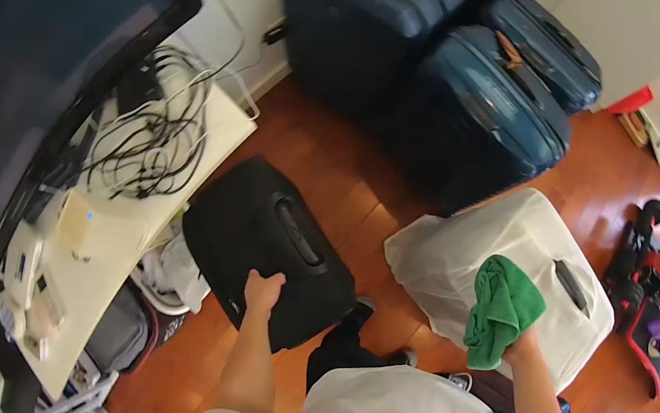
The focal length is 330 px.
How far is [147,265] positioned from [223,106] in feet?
2.192

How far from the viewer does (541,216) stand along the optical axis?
655 millimetres

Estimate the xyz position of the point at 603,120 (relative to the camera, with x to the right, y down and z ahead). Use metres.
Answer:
(1.695, -0.585, 1.515)

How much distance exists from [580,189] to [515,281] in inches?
58.35

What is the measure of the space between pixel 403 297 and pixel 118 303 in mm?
1125

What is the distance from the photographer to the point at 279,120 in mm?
1302

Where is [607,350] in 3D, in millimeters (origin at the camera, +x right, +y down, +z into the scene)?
(1368, 744, 1116)

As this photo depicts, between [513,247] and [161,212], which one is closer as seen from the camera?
[161,212]

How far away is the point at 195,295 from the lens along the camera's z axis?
913 mm

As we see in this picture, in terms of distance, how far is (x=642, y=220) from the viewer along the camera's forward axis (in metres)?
1.246

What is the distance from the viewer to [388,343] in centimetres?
127.6

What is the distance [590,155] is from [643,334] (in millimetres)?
1155

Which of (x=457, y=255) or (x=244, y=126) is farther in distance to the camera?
(x=457, y=255)

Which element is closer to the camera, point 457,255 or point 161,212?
point 161,212

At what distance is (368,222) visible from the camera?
1.361 m

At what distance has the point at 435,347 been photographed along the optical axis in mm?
1279

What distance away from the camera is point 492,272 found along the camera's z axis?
514 mm

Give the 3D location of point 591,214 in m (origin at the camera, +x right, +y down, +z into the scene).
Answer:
(1.467, 0.031, 1.447)

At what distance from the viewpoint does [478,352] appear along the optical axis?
46.5 cm

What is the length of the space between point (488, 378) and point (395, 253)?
2.020ft

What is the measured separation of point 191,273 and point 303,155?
0.622 m
